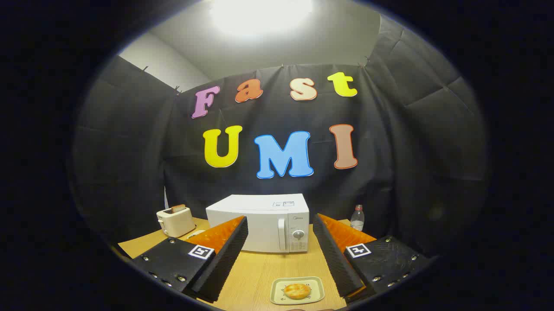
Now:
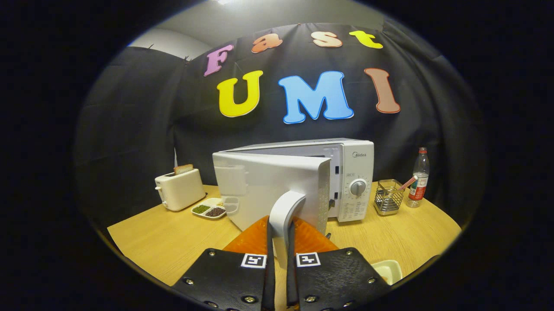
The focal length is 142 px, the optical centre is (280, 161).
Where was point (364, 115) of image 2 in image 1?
[323, 171]
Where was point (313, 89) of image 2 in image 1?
[282, 149]
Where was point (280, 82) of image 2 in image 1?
[256, 140]
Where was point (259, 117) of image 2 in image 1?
[238, 169]
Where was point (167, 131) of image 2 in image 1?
[159, 166]
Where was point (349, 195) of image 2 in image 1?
[293, 238]
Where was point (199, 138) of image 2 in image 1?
[187, 178]
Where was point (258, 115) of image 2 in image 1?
[237, 168]
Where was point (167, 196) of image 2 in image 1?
[168, 227]
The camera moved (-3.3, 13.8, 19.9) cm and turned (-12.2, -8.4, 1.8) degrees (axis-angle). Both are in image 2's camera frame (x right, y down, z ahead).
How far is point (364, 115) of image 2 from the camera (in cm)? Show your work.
Match in image 1: (323, 171)
Lens distortion: too large to triangulate
Depth by eye ≈ 53.0 cm
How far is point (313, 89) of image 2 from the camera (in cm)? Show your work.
Match in image 1: (282, 149)
Lens distortion: too large to triangulate
Depth by eye ≈ 58.3 cm
